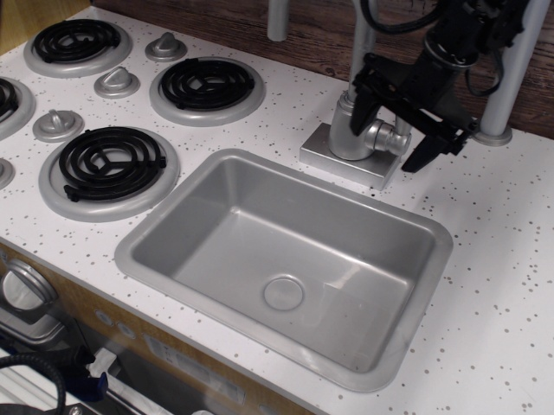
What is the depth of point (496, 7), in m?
0.34
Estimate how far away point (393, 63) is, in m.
0.41
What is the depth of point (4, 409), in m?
0.25
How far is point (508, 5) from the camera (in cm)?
30.9
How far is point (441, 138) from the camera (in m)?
0.40
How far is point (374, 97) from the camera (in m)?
0.41
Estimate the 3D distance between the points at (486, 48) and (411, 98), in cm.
6.4
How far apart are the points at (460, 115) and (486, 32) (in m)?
0.07
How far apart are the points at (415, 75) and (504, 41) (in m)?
0.06
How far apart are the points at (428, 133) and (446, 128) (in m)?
0.01
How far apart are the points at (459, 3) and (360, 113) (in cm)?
11.9
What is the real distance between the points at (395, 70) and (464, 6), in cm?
8.0
